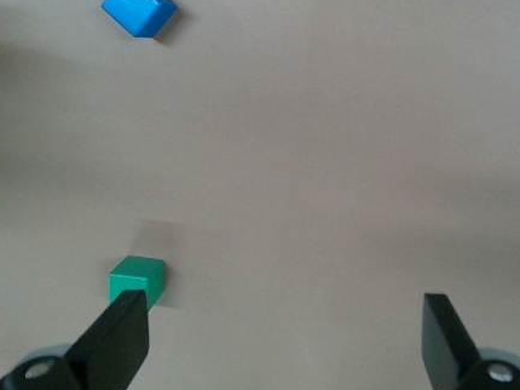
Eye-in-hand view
In the gripper's camera frame, the direction toward the blue block @ (137, 4) is up.
To grasp the blue block @ (137, 4), the jaws have to slide left.
Along the gripper's pointing direction, the blue block @ (137, 4) lies ahead of the fingertips by 14 inches.
